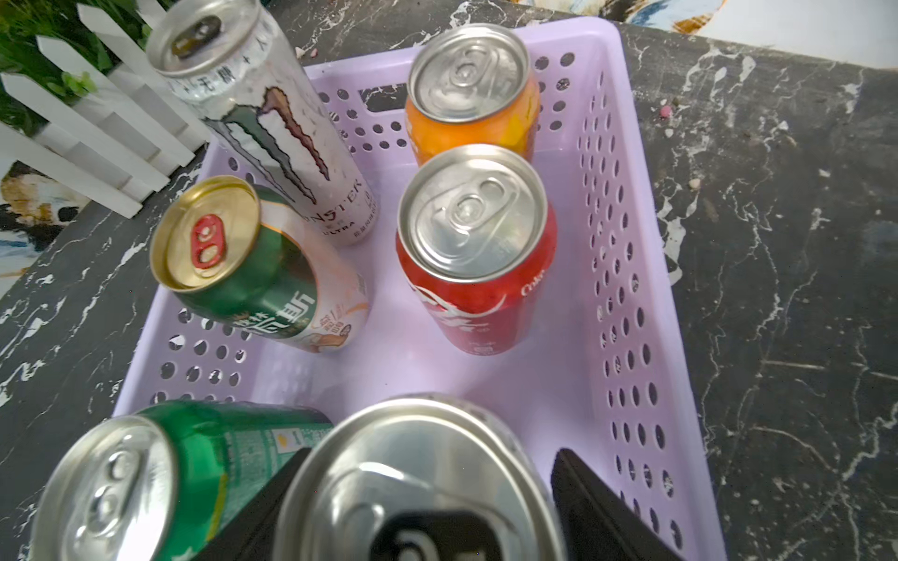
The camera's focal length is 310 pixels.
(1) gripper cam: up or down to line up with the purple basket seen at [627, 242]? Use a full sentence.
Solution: In the camera picture, the vertical way to aim at the purple basket seen at [627, 242] is up.
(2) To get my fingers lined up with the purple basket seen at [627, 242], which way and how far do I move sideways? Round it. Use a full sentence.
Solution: Laterally, the purple basket seen at [627, 242] lies away from the gripper tips by 9 centimetres right.
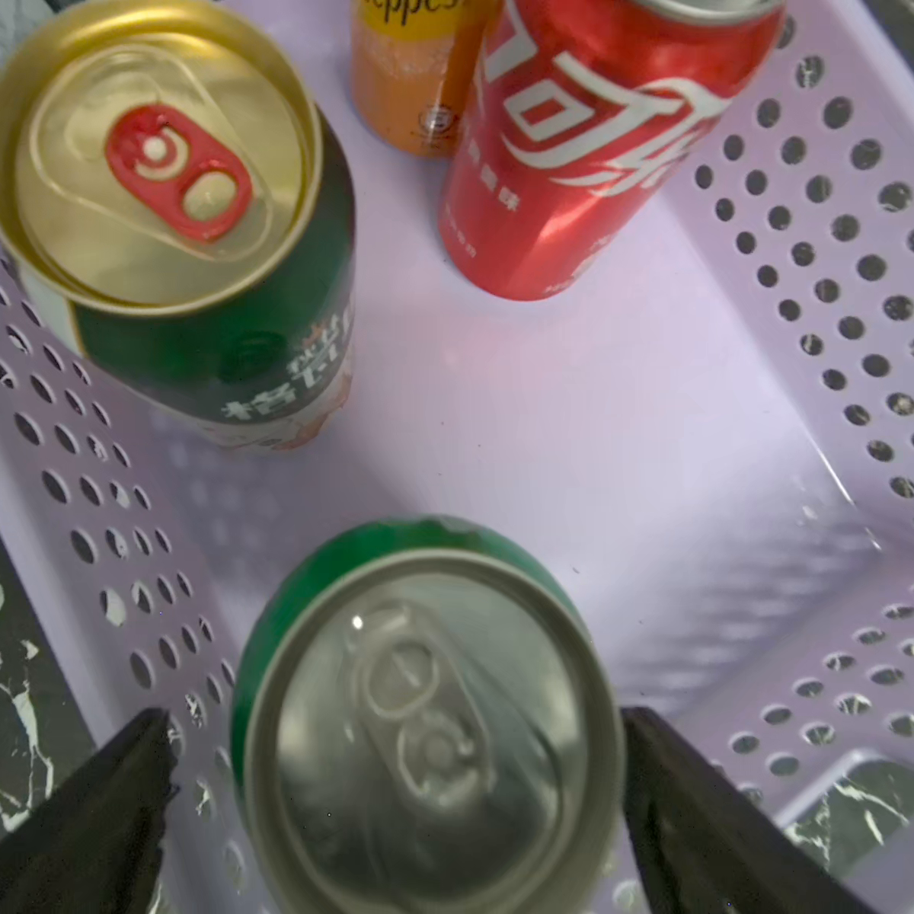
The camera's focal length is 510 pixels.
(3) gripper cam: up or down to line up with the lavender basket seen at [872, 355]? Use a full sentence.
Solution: In the camera picture, the vertical way to aim at the lavender basket seen at [872, 355] is up.
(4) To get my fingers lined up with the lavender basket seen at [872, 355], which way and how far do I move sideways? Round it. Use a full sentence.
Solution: Laterally, the lavender basket seen at [872, 355] lies away from the gripper tips by 17 centimetres right.
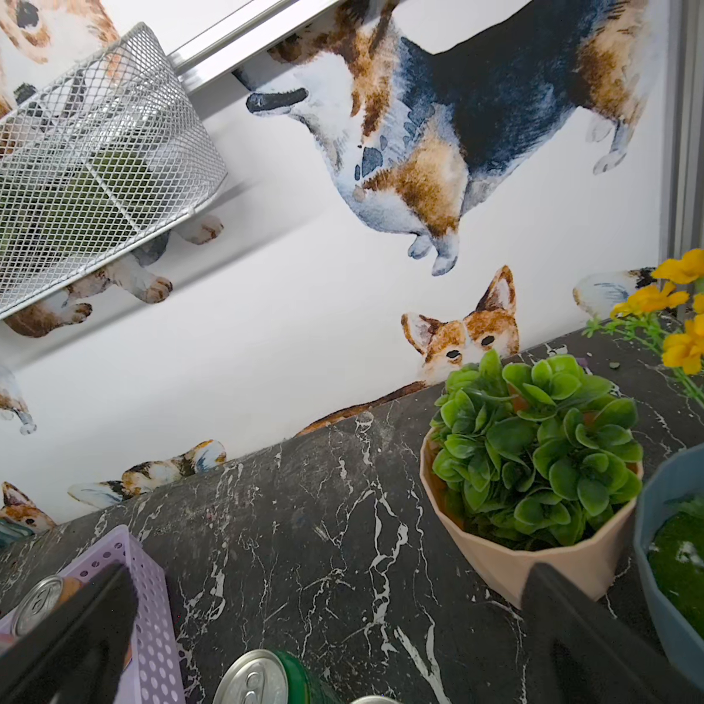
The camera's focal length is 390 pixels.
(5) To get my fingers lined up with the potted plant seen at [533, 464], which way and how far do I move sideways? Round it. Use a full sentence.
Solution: Laterally, the potted plant seen at [533, 464] lies away from the gripper tips by 12 centimetres right.
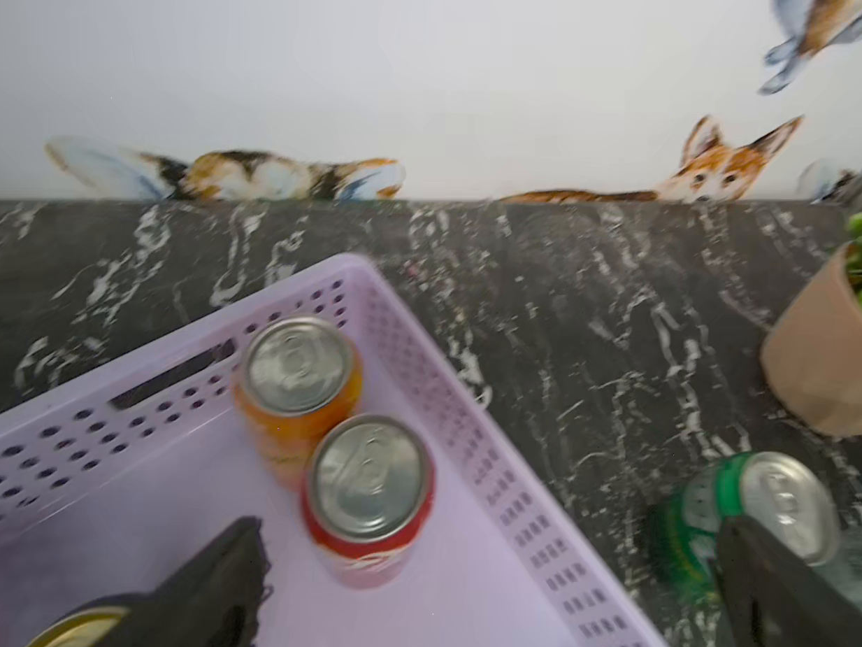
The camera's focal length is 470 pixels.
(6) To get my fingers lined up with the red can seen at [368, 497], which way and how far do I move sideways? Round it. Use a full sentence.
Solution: Laterally, the red can seen at [368, 497] lies away from the gripper tips by 6 centimetres left.
